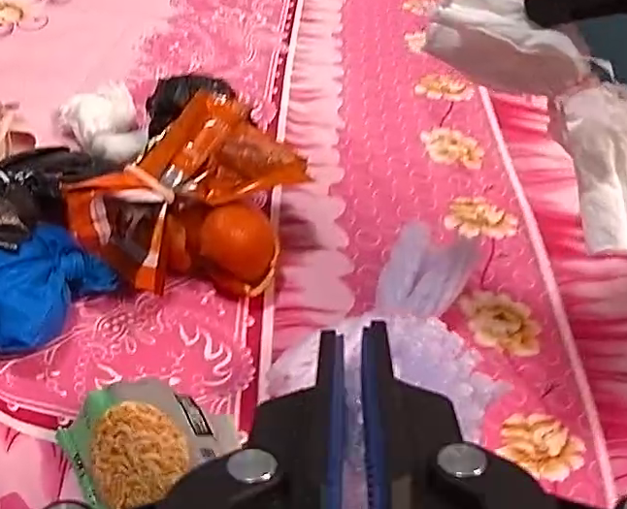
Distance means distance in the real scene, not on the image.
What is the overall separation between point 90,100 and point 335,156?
0.603 feet

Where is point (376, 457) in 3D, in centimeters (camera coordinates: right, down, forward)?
(0.9, 3.0, 8.5)

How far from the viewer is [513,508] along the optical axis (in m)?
0.07

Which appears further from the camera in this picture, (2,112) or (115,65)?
(115,65)

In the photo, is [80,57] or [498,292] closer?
[498,292]

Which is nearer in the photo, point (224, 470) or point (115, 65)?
point (224, 470)

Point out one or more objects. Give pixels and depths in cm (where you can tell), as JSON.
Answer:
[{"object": "noodle packet", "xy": [138, 449], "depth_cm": 21.2}, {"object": "pale lilac bubble-wrap bag", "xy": [424, 279]}, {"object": "orange wrapper", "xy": [191, 182], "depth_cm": 30.0}, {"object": "white wad", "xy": [99, 119], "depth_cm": 38.3}, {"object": "blue bag", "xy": [21, 294], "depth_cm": 25.8}]

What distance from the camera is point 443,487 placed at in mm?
77

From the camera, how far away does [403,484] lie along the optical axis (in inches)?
3.11

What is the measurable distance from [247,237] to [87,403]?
0.401 feet

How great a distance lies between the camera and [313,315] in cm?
32.3

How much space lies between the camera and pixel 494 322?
0.34 m

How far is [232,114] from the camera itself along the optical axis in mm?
299

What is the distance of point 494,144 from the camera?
472 mm

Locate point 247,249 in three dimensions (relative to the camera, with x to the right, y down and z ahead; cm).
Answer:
(-3.4, -0.2, 30.9)

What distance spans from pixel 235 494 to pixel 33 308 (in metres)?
0.22

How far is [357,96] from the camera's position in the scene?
0.49m

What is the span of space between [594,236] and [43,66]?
445 millimetres
